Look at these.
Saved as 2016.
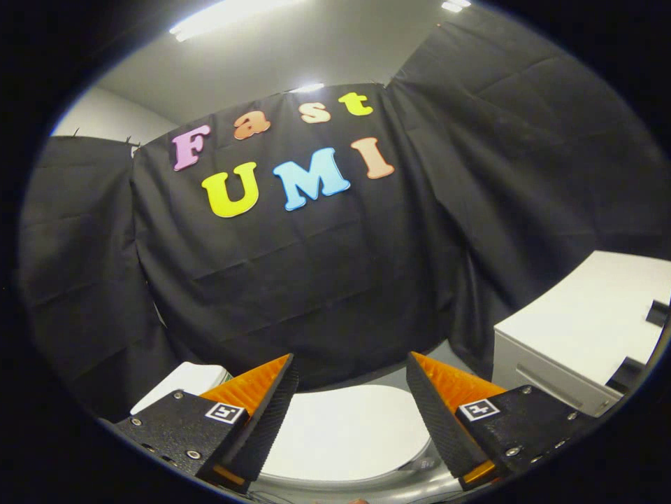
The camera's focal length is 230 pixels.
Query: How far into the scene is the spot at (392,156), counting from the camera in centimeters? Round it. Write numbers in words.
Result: one hundred twenty centimetres
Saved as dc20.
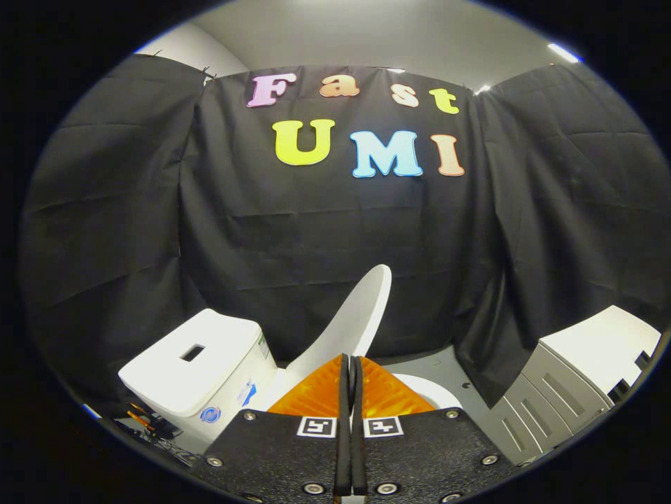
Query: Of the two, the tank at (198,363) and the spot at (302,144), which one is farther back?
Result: the spot at (302,144)
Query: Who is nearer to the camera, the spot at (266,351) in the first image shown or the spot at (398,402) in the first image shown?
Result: the spot at (398,402) in the first image shown
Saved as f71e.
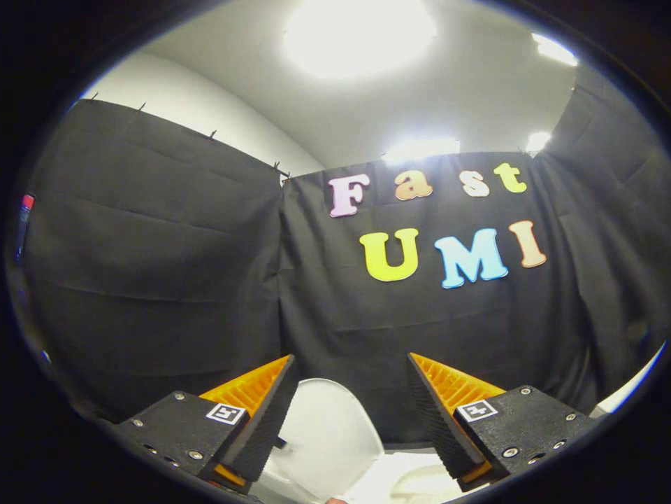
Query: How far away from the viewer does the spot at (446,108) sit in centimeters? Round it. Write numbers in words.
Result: two hundred fourteen centimetres
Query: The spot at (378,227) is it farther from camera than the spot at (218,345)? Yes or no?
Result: yes
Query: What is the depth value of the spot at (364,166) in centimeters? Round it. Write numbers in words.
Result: one hundred sixty centimetres
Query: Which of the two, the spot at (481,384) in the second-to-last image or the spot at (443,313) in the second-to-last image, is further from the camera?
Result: the spot at (443,313) in the second-to-last image
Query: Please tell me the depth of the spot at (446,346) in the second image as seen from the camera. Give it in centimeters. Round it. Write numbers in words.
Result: one hundred twenty centimetres
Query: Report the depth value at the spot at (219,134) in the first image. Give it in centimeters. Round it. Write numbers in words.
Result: one hundred seventeen centimetres
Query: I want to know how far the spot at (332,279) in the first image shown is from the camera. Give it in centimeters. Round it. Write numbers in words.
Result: one hundred fourteen centimetres
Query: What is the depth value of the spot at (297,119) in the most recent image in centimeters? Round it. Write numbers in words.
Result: two hundred forty-five centimetres
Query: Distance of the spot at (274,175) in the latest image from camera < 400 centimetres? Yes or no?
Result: yes
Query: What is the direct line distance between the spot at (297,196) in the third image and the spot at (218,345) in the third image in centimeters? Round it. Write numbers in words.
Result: one hundred nineteen centimetres
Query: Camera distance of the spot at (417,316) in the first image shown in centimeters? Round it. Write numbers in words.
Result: one hundred nineteen centimetres
